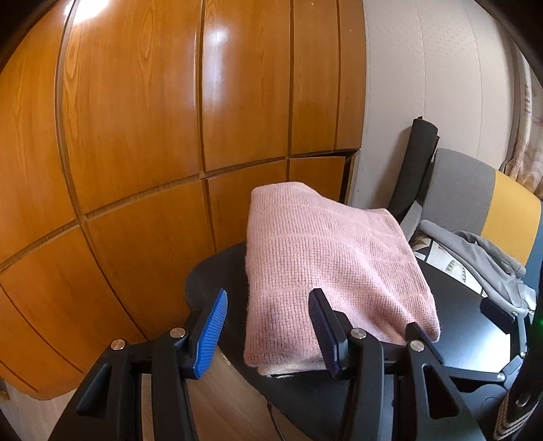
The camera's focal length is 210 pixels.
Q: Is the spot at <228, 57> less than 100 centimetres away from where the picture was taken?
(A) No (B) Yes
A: (B)
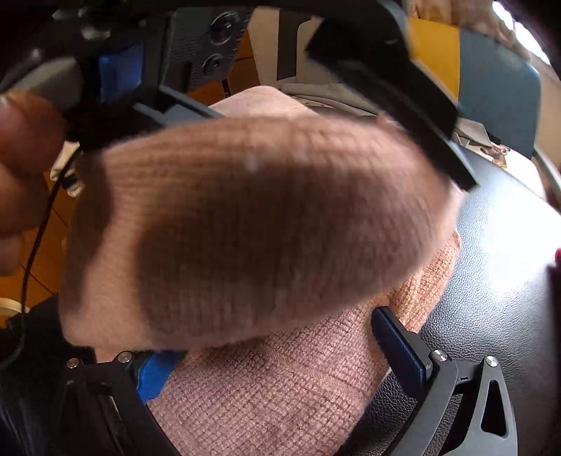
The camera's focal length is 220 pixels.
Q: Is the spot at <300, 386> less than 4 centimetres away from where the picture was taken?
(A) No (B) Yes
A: (A)
